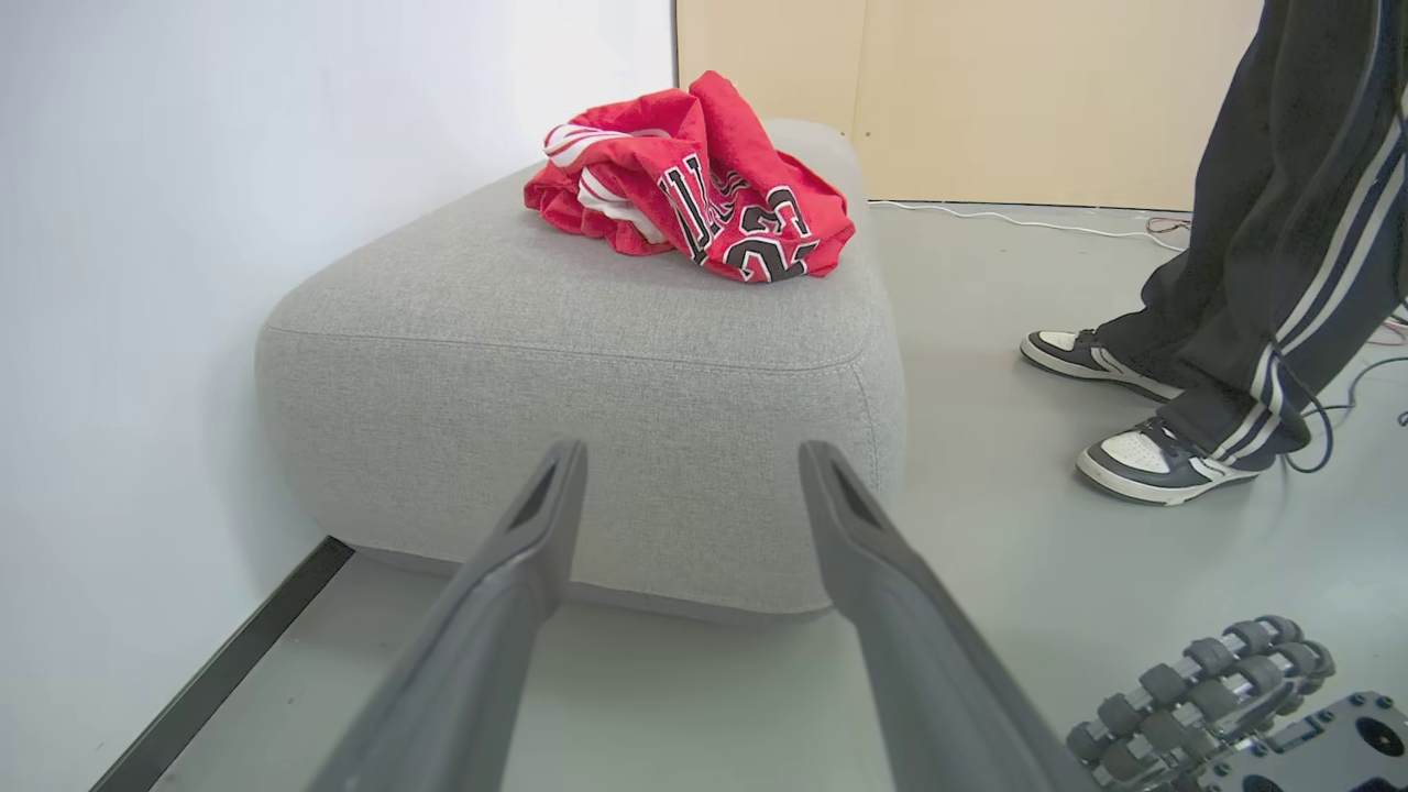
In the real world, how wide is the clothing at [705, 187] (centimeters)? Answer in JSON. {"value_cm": 14.0}
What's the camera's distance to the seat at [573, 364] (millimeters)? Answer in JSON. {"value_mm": 364}
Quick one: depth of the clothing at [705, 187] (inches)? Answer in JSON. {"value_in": 15.1}
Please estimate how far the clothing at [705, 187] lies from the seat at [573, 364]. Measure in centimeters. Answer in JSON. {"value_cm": 15.6}
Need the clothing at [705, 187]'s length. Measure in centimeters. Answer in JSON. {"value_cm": 24.3}
